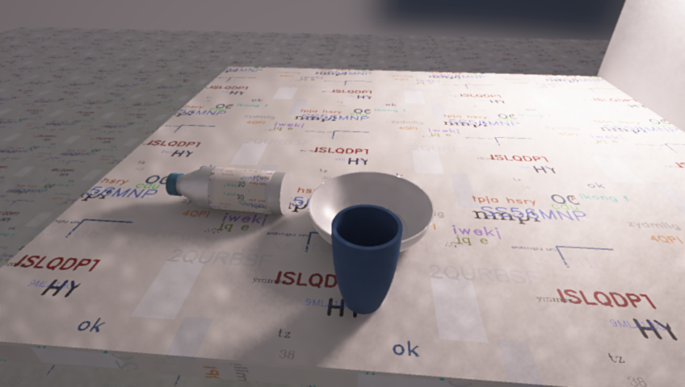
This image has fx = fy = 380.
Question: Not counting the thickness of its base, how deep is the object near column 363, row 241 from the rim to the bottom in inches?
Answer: 4

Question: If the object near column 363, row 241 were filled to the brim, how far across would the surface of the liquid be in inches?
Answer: 2

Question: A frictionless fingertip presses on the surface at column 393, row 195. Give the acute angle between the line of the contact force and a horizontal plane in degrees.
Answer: 42

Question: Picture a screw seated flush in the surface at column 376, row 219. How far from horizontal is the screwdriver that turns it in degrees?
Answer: 1

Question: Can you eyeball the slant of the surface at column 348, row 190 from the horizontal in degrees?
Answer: 52

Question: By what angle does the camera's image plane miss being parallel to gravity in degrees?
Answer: 34

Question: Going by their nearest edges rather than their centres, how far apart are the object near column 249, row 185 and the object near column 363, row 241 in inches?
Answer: 5

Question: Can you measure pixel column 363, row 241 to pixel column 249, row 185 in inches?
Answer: 7

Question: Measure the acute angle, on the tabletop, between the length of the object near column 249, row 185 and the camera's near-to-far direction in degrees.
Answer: 82

